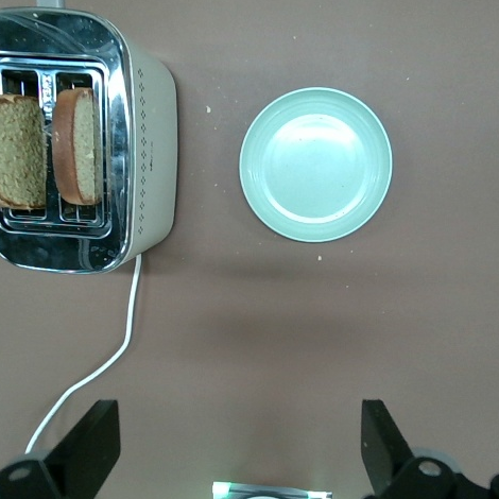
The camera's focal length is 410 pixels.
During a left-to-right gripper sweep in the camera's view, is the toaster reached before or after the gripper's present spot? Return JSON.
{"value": "before"}
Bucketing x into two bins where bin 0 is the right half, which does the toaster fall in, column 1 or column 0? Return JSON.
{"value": "column 1"}
